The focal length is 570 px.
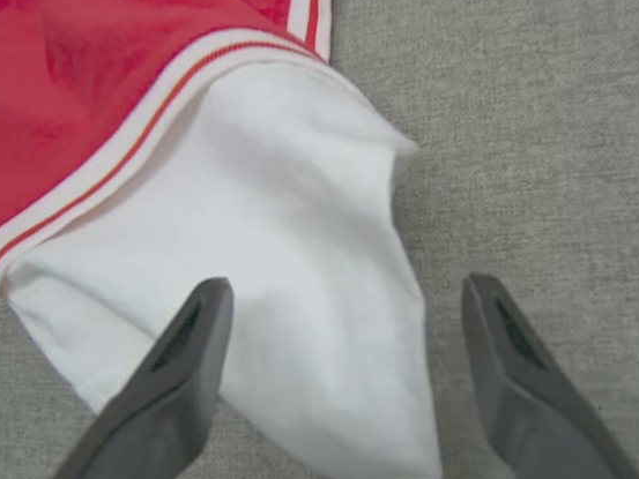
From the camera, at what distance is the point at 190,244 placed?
0.12 m

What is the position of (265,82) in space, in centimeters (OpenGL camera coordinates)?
(-1.1, 3.1, -11.5)

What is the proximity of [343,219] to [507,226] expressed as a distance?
0.136ft

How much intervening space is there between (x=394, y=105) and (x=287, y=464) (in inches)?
3.50

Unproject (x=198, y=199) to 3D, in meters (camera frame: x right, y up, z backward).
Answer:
(-0.026, 0.009, -0.123)

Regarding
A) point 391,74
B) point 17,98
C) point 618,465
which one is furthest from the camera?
point 17,98

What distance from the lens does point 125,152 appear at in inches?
5.32

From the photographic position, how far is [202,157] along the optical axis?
4.89 inches

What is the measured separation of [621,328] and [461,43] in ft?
0.26

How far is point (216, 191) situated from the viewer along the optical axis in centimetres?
12.0

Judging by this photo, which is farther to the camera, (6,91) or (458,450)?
(6,91)

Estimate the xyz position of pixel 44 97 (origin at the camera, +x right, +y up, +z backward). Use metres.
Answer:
(-0.085, 0.044, -0.179)

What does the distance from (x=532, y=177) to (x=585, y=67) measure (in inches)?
1.21

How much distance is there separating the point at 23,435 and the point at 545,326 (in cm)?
13.1

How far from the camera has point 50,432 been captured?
5.72 inches

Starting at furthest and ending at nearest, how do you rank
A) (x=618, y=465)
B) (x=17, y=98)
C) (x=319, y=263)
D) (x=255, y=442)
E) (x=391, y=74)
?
(x=17, y=98) → (x=391, y=74) → (x=255, y=442) → (x=319, y=263) → (x=618, y=465)

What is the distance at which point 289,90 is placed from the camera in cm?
11.2

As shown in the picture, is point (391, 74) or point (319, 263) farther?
point (391, 74)

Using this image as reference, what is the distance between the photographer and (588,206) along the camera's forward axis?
11.7 centimetres

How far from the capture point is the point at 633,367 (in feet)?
0.34

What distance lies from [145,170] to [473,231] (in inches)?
2.97

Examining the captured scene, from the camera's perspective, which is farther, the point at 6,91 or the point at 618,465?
the point at 6,91

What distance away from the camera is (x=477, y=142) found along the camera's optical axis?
0.13m
